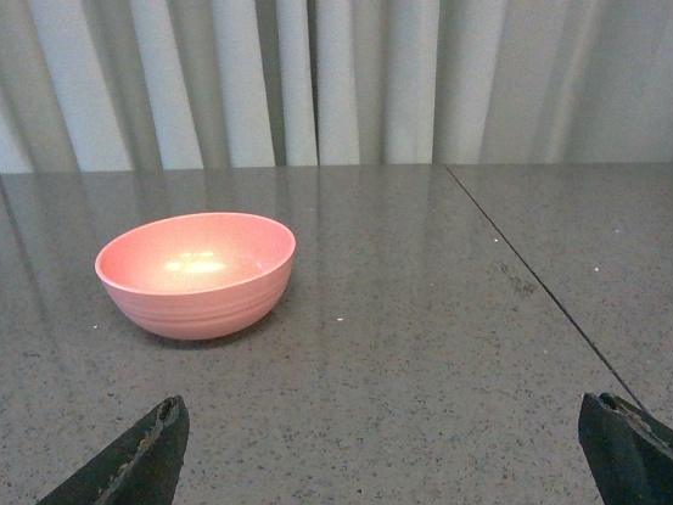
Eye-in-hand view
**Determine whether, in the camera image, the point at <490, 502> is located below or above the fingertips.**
below

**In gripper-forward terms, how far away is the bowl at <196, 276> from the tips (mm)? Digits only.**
278

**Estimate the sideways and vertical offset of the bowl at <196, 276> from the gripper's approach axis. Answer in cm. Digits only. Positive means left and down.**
11.9, 11.5

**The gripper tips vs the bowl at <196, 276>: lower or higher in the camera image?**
lower

